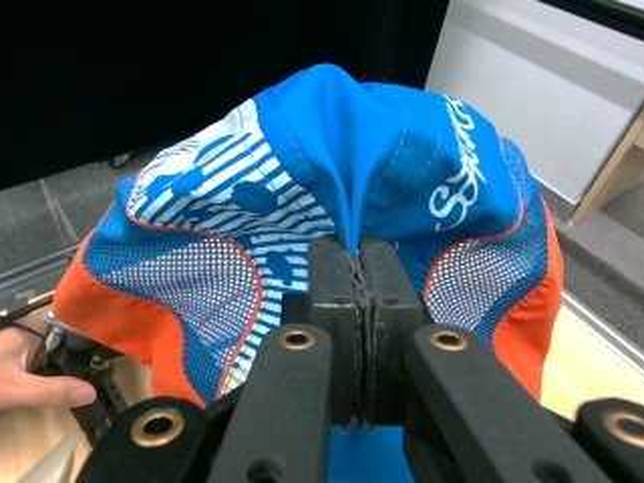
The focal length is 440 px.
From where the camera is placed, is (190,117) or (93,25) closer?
(93,25)

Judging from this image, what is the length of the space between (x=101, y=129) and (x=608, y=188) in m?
1.660

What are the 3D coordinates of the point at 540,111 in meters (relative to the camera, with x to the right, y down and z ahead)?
(0.703, -0.419, 1.423)

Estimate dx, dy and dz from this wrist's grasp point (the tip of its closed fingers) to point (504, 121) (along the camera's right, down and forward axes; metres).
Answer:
(0.631, -0.426, 1.431)

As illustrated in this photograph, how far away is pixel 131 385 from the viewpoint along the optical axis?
417mm

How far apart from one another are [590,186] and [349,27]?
982 mm

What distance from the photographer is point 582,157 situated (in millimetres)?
1382

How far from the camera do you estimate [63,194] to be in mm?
1494

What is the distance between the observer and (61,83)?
119.7 cm

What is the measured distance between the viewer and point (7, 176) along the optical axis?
1.296m

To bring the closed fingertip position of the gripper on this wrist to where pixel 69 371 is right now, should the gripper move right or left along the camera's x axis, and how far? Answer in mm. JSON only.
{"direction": "left", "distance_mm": 205}

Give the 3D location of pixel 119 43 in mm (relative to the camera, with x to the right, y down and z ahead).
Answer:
(-571, -560, 1211)

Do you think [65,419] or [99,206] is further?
[99,206]

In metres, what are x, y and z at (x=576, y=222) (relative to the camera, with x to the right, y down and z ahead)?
(0.873, -0.066, 1.519)

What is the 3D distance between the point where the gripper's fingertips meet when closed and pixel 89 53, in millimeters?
1358

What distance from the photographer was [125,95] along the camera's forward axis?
1.333 m

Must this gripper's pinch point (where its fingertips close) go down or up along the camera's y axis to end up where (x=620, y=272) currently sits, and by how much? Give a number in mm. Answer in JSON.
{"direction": "down", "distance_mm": 91}

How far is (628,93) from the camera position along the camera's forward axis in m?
1.203

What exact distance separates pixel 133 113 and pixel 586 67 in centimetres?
137.0

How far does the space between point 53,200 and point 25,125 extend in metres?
0.323

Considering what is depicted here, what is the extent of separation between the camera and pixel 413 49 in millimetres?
1424

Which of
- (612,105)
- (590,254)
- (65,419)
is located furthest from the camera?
(590,254)

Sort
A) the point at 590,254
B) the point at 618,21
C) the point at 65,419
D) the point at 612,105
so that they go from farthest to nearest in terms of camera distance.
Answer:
the point at 590,254 → the point at 612,105 → the point at 618,21 → the point at 65,419

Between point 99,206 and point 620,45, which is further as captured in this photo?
point 99,206

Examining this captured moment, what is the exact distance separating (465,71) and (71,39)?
1262 millimetres

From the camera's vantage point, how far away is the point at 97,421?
1.117 feet

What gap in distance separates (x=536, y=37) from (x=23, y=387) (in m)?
1.511
